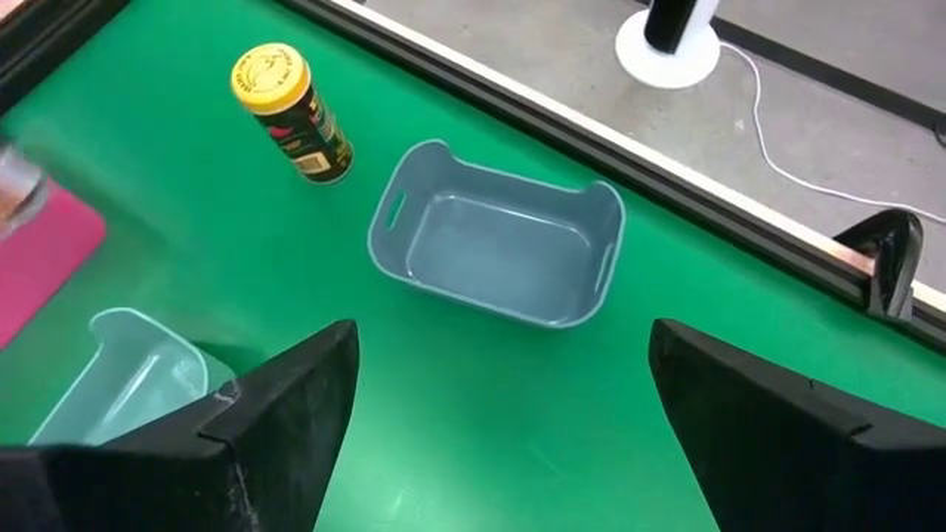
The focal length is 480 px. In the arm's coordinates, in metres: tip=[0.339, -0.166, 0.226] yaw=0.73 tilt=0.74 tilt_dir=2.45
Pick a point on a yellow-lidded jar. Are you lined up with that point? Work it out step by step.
Yellow-lidded jar: at (271, 79)
Where the gripper would land if lowered straight down: (531, 416)
Gap right in the image: about -0.156 m
Gap up in the image: about 0.197 m
Image right, in the arm's axes = (cos(yaw), sin(yaw)) = (cos(0.73), sin(0.73)) = (0.745, 0.667)
Image up, in the arm's axes = (-sin(yaw), cos(yaw)) = (-0.667, 0.745)
Move = gap right * image right + gap up * image up = -0.156 * (0.745, 0.667) + 0.197 * (-0.667, 0.745) = (-0.248, 0.043) m
Goal = tip + move = (0.339, -0.166) + (-0.248, 0.043) = (0.091, -0.123) m
Length of the move = sqrt((-0.248)^2 + 0.043^2) = 0.252 m
Lined up (within 0.02 m)? 0.252 >= 0.02, so no
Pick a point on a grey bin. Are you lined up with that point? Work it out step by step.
Grey bin: at (500, 241)
Where the gripper would land if lowered straight down: (531, 416)
Gap right in the image: about -0.019 m
Gap up in the image: about 0.127 m
Image right, in the arm's axes = (cos(yaw), sin(yaw)) = (cos(0.73), sin(0.73)) = (0.745, 0.667)
Image up, in the arm's axes = (-sin(yaw), cos(yaw)) = (-0.667, 0.745)
Move = gap right * image right + gap up * image up = -0.019 * (0.745, 0.667) + 0.127 * (-0.667, 0.745) = (-0.099, 0.082) m
Goal = tip + move = (0.339, -0.166) + (-0.099, 0.082) = (0.240, -0.084) m
Length of the move = sqrt((-0.099)^2 + 0.082^2) = 0.129 m
Lined up (within 0.02 m)? 0.129 >= 0.02, so no
